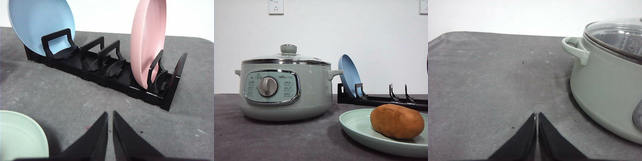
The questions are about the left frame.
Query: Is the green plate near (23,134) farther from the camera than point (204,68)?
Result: no
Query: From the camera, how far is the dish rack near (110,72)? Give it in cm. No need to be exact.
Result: 36 centimetres
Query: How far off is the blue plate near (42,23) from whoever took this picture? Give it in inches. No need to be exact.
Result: 17 inches
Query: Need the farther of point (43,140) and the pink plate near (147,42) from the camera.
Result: the pink plate near (147,42)
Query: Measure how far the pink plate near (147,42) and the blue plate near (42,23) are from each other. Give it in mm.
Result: 293 millimetres
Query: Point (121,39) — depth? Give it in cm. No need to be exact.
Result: 63 centimetres
